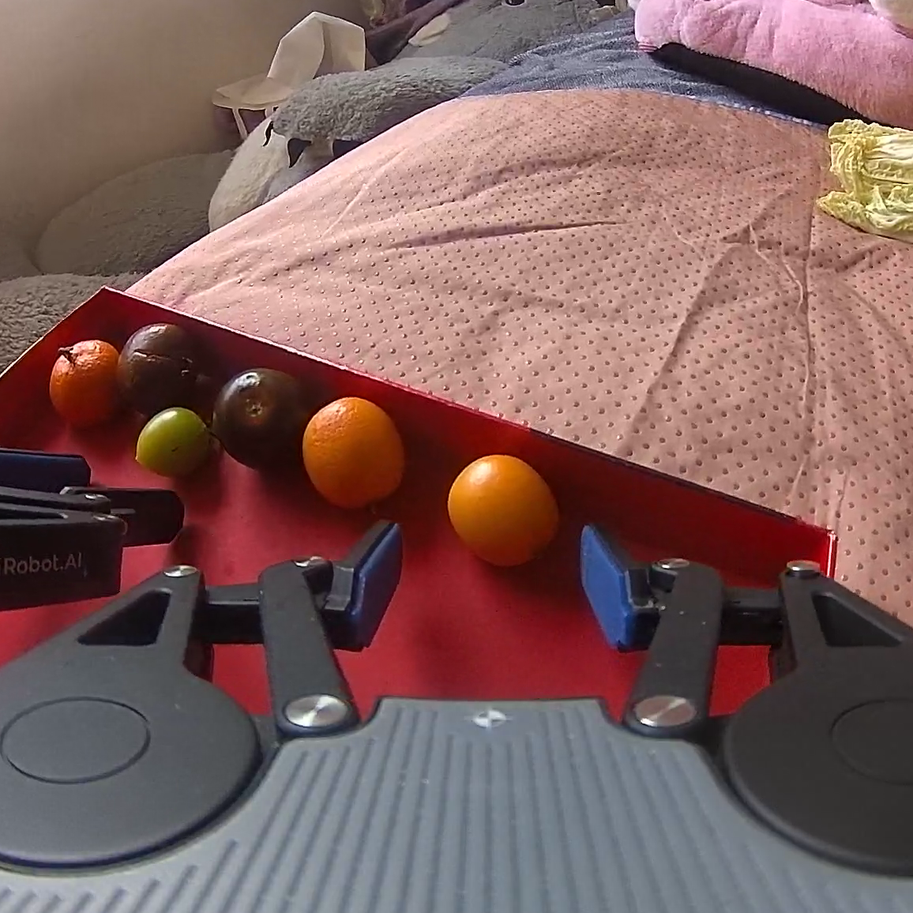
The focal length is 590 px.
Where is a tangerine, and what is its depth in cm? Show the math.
Position in the image: (503, 513)
Endpoints: (463, 470), (543, 550)
Span in pixels = sqrt((543 - 463)^2 + (550 - 470)^2) = 113 px
Physical span: about 3.3 cm
Depth = focal length * physical span / span in pixels = 590 * 3.3 / 113 = 17.2 cm
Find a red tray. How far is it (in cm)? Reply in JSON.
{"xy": [468, 627], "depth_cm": 16.4}
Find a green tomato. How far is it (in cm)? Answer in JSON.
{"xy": [174, 441], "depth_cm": 19.1}
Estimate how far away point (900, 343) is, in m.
0.227
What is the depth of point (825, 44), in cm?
32.3
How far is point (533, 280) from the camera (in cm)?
26.9
